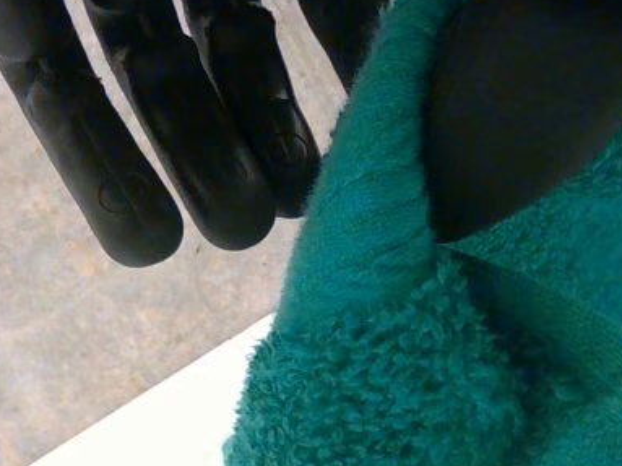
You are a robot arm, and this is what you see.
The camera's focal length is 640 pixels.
Seen from the camera, pixel x=268, y=2 lies at a depth of 0.667 m.
Pixel x=122, y=307 and pixel x=197, y=327 sit about 0.079 m from each other.
The range from the camera to pixel x=83, y=286 is 0.636 m.
